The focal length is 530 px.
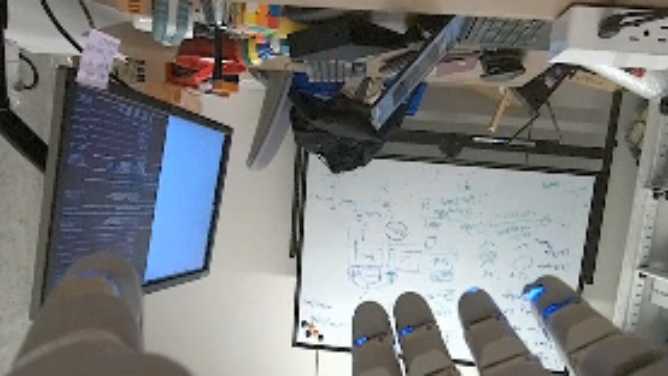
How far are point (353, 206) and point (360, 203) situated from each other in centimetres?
3.1

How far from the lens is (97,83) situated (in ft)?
2.948

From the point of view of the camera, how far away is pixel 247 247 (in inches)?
98.68

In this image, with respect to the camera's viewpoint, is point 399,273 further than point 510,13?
Yes

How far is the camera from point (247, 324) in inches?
98.99

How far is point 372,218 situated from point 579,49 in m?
1.598

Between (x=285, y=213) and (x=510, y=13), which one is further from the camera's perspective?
(x=285, y=213)

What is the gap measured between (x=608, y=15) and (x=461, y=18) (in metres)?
0.244

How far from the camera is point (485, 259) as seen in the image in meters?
2.178

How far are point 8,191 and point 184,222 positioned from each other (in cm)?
75.0

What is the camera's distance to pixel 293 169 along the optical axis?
2.466 metres

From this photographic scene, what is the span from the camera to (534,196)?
2162mm

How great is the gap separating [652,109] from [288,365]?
1864mm

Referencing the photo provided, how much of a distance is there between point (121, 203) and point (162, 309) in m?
1.683

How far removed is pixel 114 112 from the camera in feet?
3.129

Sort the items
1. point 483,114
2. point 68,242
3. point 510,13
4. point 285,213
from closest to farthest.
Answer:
point 510,13
point 68,242
point 483,114
point 285,213

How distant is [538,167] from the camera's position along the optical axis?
7.070ft

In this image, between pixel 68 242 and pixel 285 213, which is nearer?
pixel 68 242

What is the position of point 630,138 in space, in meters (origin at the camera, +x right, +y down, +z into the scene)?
(1.220, -0.169, 2.260)

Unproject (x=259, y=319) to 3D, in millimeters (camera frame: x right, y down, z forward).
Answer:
(-360, 589, 2508)

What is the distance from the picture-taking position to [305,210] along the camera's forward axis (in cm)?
225.6

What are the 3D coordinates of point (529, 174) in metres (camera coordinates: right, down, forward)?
(0.777, -0.034, 2.164)

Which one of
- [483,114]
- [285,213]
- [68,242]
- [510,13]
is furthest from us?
[285,213]
